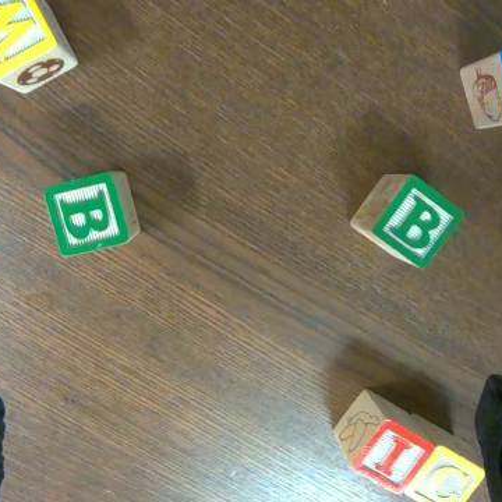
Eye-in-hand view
A hand reaching in from which edge of the photo is less likely to knock the yellow block at x=446, y=480, left or right?
left

If you push the yellow block at x=446, y=480 sideways from its left side, as seen from the camera, does it move away from the gripper or toward the gripper?
away from the gripper

